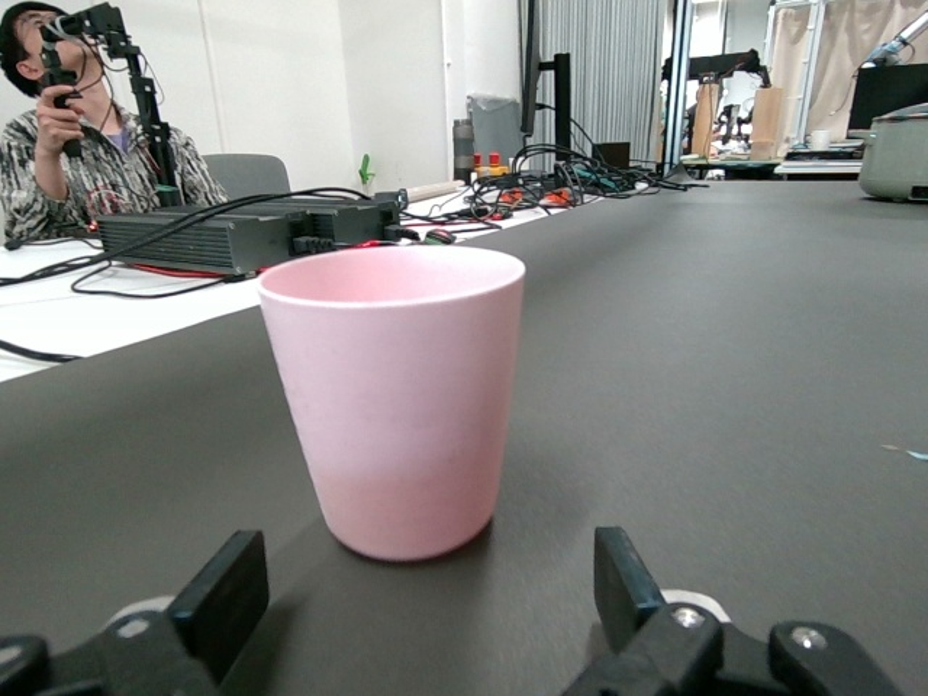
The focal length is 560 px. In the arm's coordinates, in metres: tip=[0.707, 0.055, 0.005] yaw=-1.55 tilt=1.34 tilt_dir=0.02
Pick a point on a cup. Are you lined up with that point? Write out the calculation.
Cup: pixel (393, 413)
Spot straight below the gripper: (433, 566)
Error right in the image ~ -0.005 m
Error up in the image ~ -0.011 m, after correcting for the viewing angle (in raw pixels, the point is above the landing spot)
Image right, in the arm's axes = (cos(yaw), sin(yaw)) = (cos(-1.55), sin(-1.55)) = (0.021, -1.000)
Image up, in the arm's axes = (-sin(yaw), cos(yaw)) = (1.000, 0.021)
Move = error right * image right + error up * image up = -0.005 * (0.021, -1.000) + (-0.011) * (1.000, 0.021) = (-0.011, 0.005) m
New position = tip + move = (0.707, 0.055) + (-0.011, 0.005) = (0.696, 0.060) m
Distance to move = sqrt((-0.011)**2 + 0.005**2) = 0.012 m
Lined up (within 0.02 m)? 0.012 < 0.02, so yes
